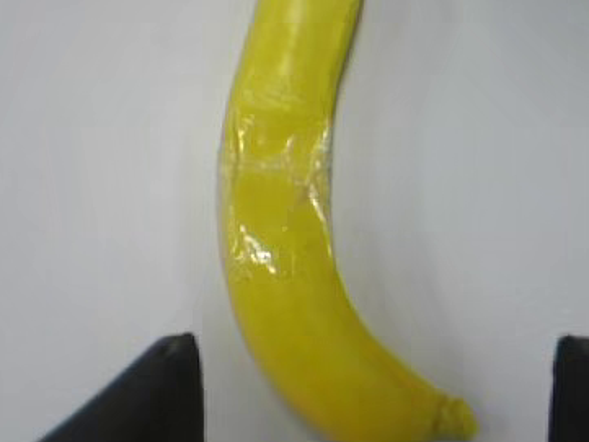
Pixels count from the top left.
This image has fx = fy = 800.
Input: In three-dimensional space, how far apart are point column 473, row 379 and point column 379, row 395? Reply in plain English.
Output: The estimated distance from point column 379, row 395 to point column 473, row 379 is 4.4 cm.
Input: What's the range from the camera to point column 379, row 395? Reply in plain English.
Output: The z-distance from the camera to point column 379, row 395 is 23.3 cm.
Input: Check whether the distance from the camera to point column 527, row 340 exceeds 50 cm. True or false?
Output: False
